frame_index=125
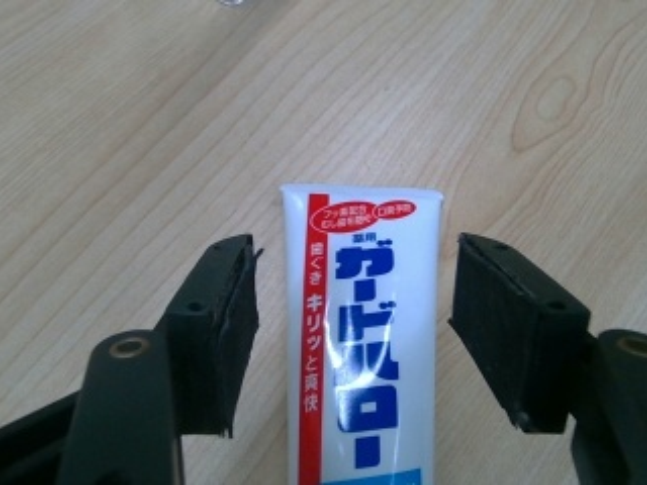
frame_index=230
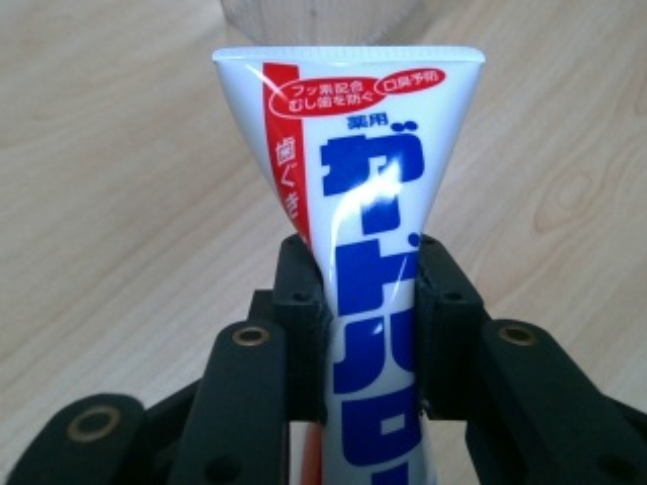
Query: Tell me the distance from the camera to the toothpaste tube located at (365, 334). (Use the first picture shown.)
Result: 14 centimetres
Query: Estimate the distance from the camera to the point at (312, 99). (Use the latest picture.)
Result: 8 centimetres
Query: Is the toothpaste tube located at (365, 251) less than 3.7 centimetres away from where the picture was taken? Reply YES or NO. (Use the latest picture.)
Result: NO
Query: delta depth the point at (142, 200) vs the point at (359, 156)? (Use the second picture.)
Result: 14 centimetres
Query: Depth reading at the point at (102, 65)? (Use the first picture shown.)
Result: 19 centimetres
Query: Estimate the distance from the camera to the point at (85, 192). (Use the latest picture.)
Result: 22 centimetres
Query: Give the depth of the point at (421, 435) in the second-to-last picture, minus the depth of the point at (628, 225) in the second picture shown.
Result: -9 centimetres
